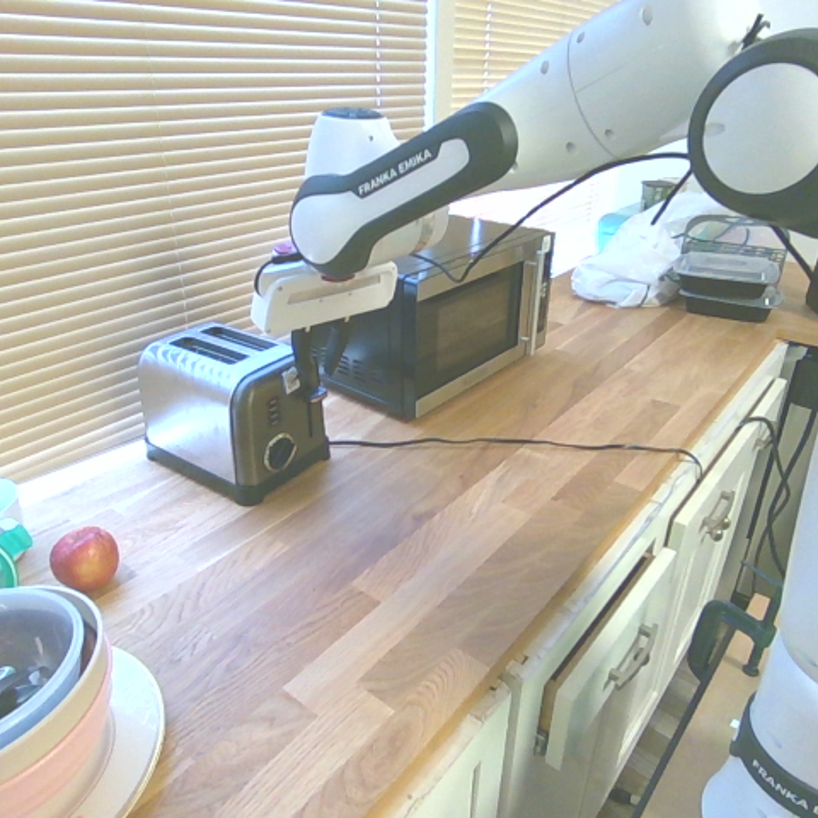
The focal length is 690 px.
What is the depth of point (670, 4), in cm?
45.7
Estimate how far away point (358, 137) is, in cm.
71.2
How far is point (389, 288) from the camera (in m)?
0.907
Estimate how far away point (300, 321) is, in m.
0.841
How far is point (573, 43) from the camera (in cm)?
51.0
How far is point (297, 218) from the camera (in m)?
0.658
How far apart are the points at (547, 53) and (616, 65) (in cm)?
6.7
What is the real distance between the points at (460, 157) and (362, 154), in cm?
20.0
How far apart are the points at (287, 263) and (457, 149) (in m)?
0.302
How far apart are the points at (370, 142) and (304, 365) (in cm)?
30.4
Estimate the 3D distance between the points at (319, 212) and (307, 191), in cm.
2.7
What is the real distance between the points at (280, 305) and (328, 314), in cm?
7.7
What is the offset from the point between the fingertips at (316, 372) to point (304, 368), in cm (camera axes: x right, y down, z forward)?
-1.2, -0.3, -3.6
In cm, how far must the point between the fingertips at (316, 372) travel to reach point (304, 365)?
4.2
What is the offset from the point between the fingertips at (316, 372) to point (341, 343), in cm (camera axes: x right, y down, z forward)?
3.6, -3.8, -1.9
